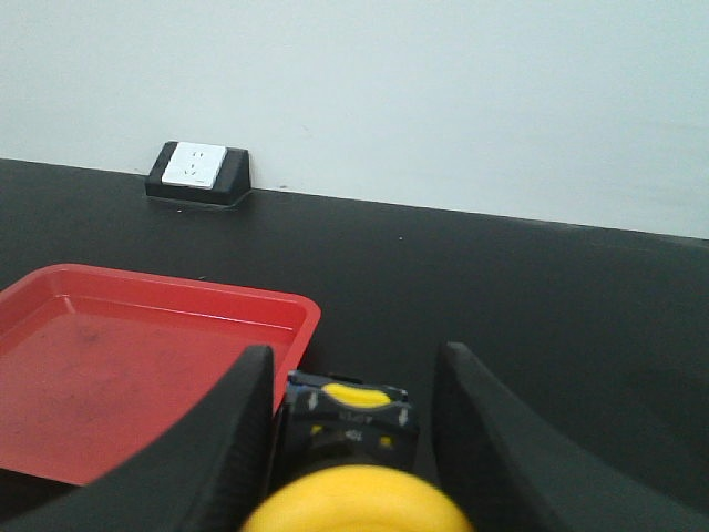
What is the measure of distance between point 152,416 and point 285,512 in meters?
0.439

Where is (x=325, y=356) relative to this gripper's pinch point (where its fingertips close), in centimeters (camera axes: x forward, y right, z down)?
(42.9, -2.8, 7.7)

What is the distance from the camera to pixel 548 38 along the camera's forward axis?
75.6 centimetres

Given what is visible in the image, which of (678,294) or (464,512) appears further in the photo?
(678,294)

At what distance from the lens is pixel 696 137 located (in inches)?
30.57

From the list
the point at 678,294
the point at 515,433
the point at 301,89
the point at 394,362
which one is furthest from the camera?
the point at 301,89

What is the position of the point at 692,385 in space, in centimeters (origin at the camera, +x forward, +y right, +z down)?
(53.4, 32.8, 13.1)

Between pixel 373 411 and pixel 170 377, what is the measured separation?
0.453 metres

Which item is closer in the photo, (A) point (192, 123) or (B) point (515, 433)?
(B) point (515, 433)

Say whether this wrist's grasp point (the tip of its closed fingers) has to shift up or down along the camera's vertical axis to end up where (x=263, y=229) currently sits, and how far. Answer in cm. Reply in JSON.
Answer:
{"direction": "up", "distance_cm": 5.9}

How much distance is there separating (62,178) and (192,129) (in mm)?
246

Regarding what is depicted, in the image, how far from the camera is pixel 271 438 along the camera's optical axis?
112mm

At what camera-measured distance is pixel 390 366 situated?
0.541m

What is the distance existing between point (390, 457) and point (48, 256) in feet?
2.414

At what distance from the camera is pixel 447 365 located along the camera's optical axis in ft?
0.352

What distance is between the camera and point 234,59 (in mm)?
866

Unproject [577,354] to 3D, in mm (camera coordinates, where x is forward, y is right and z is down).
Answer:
(571, 232, 108)

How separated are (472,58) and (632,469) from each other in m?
0.571

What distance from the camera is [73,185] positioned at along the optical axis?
36.90 inches

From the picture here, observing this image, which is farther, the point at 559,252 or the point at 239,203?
the point at 239,203

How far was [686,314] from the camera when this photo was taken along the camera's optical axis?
2.125ft

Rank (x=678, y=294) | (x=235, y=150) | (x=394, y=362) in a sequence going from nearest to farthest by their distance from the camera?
(x=394, y=362) < (x=678, y=294) < (x=235, y=150)

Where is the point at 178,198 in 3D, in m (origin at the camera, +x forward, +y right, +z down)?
(0.892, -0.283, -0.082)

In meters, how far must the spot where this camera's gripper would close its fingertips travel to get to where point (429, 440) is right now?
0.364

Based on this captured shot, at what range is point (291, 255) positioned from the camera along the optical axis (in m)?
0.742

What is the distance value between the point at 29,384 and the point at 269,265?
301mm

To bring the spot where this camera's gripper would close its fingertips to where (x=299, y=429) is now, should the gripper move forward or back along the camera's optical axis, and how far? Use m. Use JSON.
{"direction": "back", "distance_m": 0.020}
